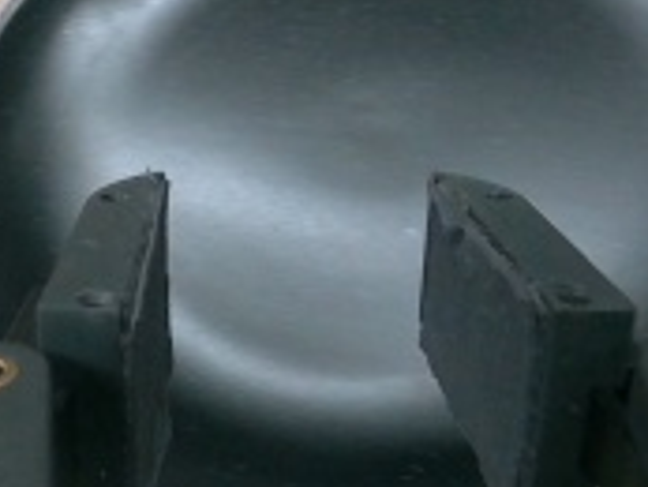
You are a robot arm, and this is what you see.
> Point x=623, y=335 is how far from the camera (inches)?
Roughly 3 in from the viewpoint.
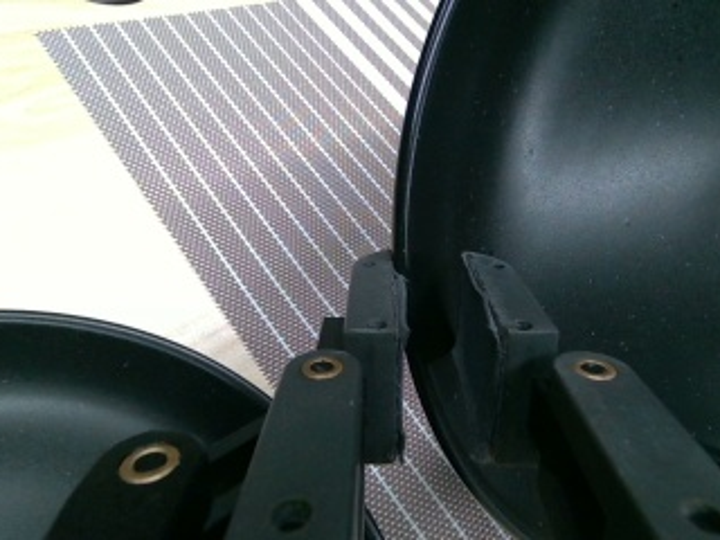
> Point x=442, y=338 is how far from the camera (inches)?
Roughly 4 in from the viewpoint.
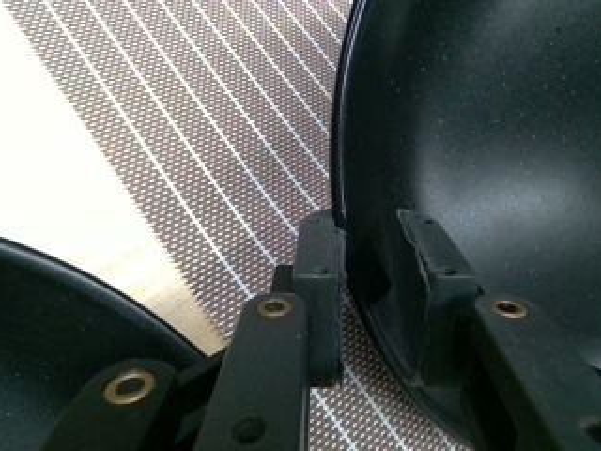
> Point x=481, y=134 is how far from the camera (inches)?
Roughly 5 in from the viewpoint.
